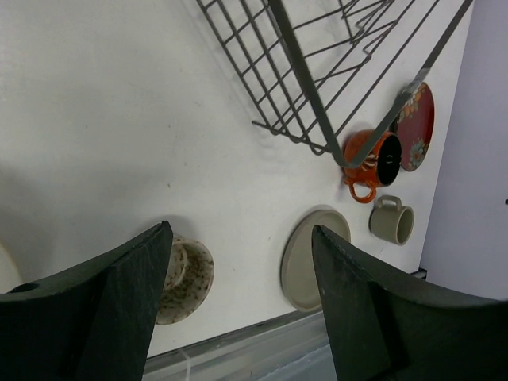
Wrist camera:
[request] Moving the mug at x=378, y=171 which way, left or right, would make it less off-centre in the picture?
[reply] Left.
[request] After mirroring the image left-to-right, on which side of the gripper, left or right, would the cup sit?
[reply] Left.
